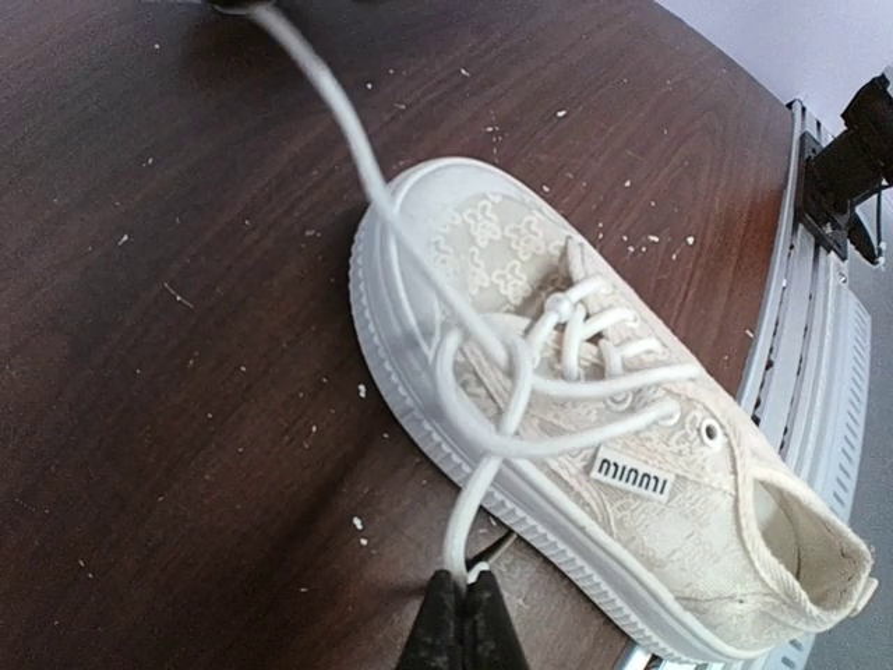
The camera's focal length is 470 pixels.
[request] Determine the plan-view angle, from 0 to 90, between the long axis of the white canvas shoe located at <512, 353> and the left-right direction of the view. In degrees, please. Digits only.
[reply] 53
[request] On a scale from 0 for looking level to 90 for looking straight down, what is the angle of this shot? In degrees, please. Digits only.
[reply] 63
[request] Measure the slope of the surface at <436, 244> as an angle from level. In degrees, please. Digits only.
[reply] 11
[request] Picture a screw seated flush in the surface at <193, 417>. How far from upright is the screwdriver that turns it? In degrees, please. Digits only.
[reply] 0
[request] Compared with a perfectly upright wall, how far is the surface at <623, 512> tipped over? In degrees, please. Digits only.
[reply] 44
